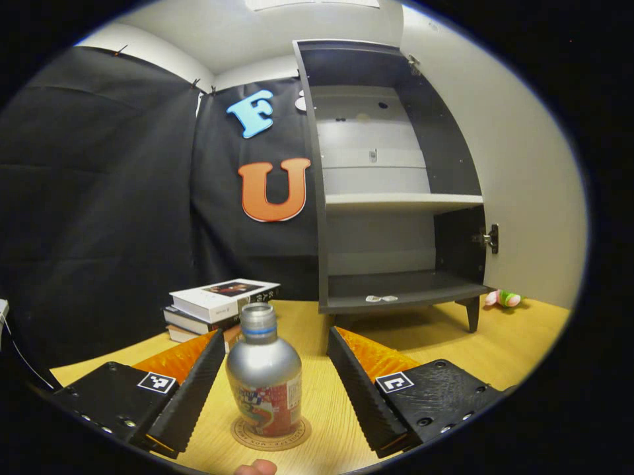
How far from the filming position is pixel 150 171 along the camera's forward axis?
595 millimetres

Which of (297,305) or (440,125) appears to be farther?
(297,305)

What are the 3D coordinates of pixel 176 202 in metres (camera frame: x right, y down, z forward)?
(-0.566, -0.169, 0.713)

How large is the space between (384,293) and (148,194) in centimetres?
84.6

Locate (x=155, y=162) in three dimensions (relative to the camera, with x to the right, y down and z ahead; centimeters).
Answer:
(-62.8, -35.1, 61.1)

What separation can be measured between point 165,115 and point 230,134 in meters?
0.348

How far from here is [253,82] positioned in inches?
33.13

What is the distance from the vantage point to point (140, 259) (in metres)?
0.561

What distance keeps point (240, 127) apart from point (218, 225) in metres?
0.555

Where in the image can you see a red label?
[282, 406]

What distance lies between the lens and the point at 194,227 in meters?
0.783

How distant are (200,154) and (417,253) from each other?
0.976m

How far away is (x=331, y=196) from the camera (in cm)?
33.4

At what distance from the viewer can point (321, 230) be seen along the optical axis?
0.337 m

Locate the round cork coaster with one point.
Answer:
(271, 436)

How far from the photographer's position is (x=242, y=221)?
0.789m

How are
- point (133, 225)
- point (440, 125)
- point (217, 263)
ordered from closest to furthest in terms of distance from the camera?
point (440, 125)
point (133, 225)
point (217, 263)

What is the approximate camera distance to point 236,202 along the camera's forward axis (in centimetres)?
79.7

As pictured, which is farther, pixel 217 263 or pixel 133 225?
pixel 217 263
